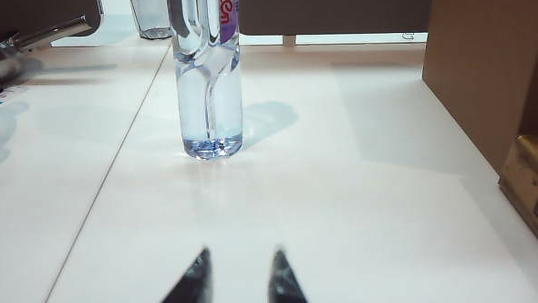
Operator: Is the target, the box at pixel x=495, y=64, left or right of where the fingers are?
Robot: Right
Operator: How far does the TCP still need to travel forward to reach the level of the box at pixel x=495, y=64?
Robot: ~29.7 cm
